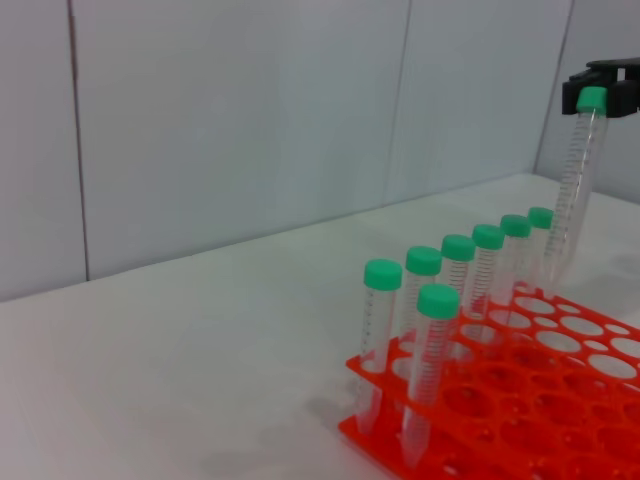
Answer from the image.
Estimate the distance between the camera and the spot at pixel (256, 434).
379 mm

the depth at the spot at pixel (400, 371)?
363 mm

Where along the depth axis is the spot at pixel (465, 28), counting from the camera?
764 mm

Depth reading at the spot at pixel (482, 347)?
403 mm

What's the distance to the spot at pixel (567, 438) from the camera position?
334 mm

